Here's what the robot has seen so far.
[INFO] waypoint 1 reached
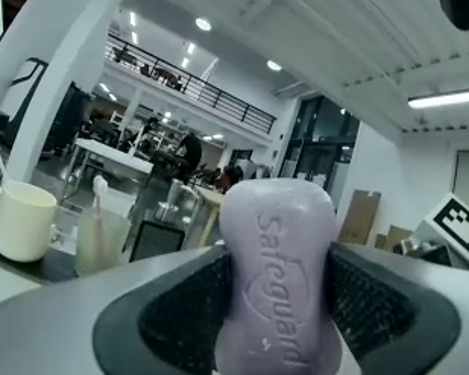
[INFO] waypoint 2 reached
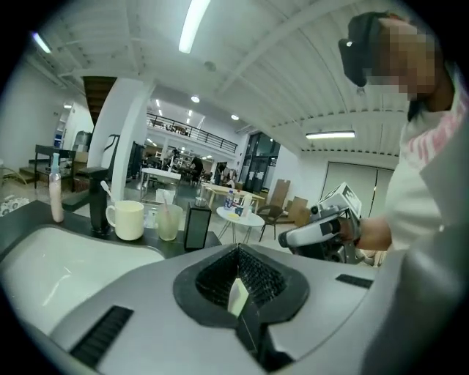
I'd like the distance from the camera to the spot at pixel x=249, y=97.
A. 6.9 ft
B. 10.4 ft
A. 6.9 ft
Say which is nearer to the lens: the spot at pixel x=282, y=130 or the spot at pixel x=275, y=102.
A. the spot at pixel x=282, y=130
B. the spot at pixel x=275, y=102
B. the spot at pixel x=275, y=102
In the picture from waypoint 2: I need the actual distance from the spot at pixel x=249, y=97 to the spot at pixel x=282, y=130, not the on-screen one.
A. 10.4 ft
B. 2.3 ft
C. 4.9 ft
C. 4.9 ft
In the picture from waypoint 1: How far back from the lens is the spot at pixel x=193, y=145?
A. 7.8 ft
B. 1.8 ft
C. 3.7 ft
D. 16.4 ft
D. 16.4 ft
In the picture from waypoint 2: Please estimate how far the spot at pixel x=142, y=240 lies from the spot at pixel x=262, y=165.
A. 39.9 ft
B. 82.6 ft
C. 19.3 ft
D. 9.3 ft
C. 19.3 ft
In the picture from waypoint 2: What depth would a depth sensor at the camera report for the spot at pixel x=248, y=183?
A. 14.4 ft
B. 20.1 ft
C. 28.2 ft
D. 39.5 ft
B. 20.1 ft
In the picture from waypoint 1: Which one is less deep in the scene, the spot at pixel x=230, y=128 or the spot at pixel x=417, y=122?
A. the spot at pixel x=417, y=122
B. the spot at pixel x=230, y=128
A. the spot at pixel x=417, y=122
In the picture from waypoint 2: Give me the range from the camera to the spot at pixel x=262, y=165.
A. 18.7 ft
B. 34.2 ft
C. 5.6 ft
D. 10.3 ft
A. 18.7 ft
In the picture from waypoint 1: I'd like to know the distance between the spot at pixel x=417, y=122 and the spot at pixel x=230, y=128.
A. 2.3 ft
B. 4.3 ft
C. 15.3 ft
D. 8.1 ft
C. 15.3 ft
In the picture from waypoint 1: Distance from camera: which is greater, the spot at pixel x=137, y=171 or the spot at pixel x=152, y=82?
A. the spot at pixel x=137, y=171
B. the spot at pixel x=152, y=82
B. the spot at pixel x=152, y=82
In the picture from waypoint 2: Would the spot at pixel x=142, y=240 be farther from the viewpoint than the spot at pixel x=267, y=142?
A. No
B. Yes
A. No
